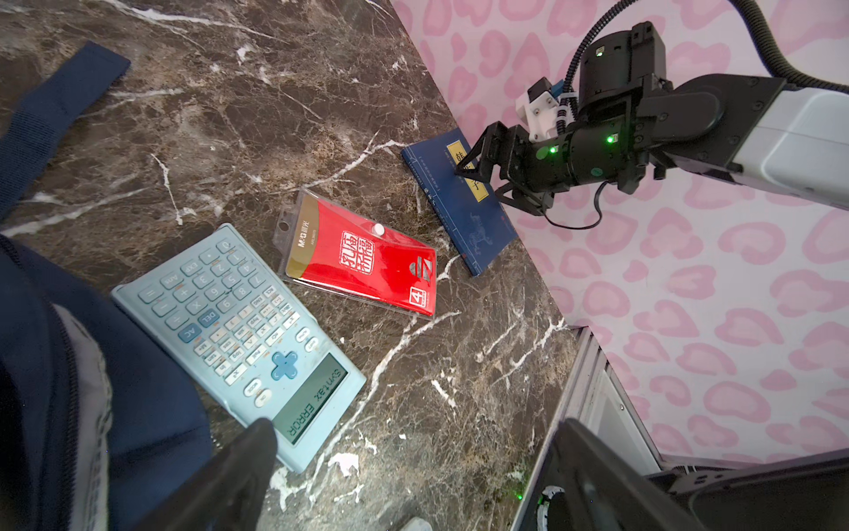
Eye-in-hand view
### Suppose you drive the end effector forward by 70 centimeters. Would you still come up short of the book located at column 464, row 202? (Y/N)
N

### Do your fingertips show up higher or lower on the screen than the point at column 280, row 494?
higher

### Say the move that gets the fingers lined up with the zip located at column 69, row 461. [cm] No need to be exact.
left 12 centimeters and down 2 centimeters

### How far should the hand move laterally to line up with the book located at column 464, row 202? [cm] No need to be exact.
right 8 centimeters

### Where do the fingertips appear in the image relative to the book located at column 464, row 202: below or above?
below

